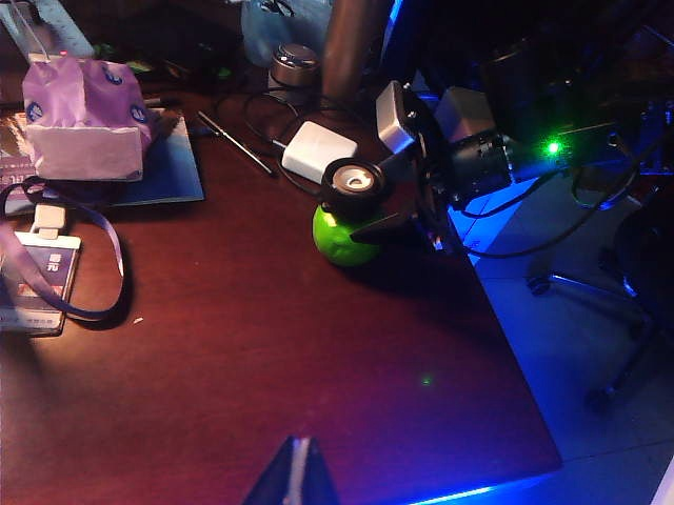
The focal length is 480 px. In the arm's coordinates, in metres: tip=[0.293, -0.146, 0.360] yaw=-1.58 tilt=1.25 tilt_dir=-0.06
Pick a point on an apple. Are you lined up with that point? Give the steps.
Apple: pixel (340, 240)
Where the gripper would land if it went straight down: below the picture
Error right in the picture ≈ 0.045 m
Error up in the picture ≈ 0.308 m
Picture right, in the arm's axes = (cos(yaw), sin(yaw)) = (cos(-1.58), sin(-1.58)) = (-0.009, -1.000)
Picture up, in the arm's axes = (-sin(yaw), cos(yaw)) = (1.000, -0.009)
Move = error right × picture right + error up × picture up = 0.045 × (-0.009, -1.000) + 0.308 × (1.000, -0.009) = (0.308, -0.048) m
New position = tip + move = (0.293, -0.146) + (0.308, -0.048) = (0.601, -0.194) m
Length of the move = √(0.308² + (-0.048)²) = 0.312 m
Lined up (within 0.02 m)? 0.312 ≥ 0.02, so no
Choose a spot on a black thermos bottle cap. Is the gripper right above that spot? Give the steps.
Black thermos bottle cap: pixel (353, 184)
Where the gripper would land if it went straight down: below the picture
Error right in the picture ≈ 0.048 m
Error up in the picture ≈ 0.331 m
Picture right, in the arm's axes = (cos(yaw), sin(yaw)) = (cos(-1.58), sin(-1.58)) = (-0.009, -1.000)
Picture up, in the arm's axes = (-sin(yaw), cos(yaw)) = (1.000, -0.009)
Move = error right × picture right + error up × picture up = 0.048 × (-0.009, -1.000) + 0.331 × (1.000, -0.009) = (0.331, -0.051) m
New position = tip + move = (0.293, -0.146) + (0.331, -0.051) = (0.624, -0.197) m
Length of the move = √(0.331² + (-0.051)²) = 0.335 m
Lined up (within 0.02 m)? 0.335 ≥ 0.02, so no
